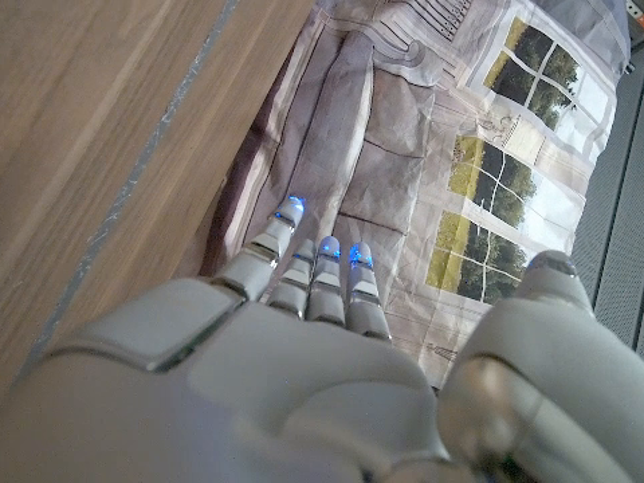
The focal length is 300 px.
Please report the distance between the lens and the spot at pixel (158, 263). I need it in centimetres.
About 47 centimetres.
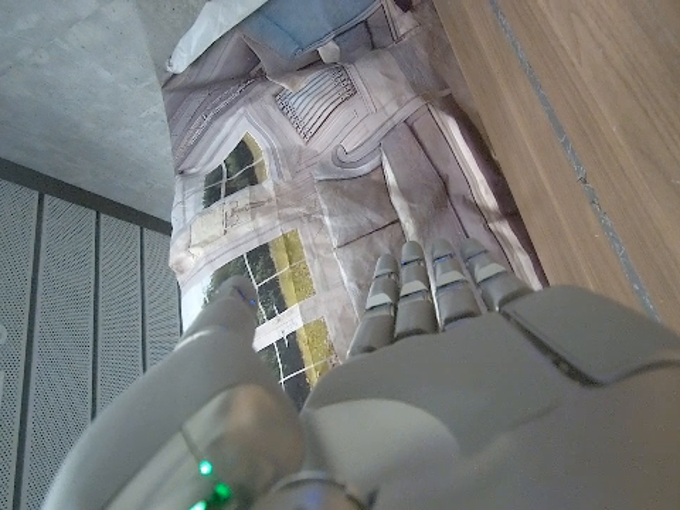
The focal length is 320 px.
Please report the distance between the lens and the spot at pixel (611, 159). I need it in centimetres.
About 24 centimetres.
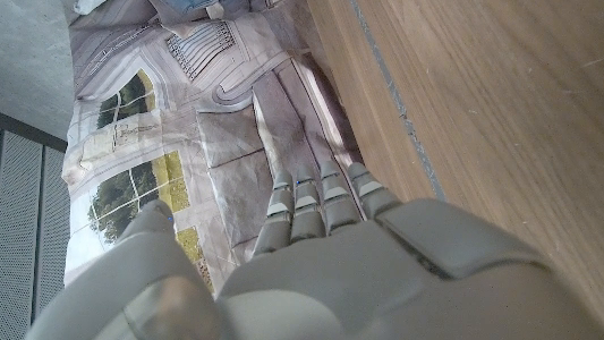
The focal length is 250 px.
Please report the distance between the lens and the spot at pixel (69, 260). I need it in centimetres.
About 58 centimetres.
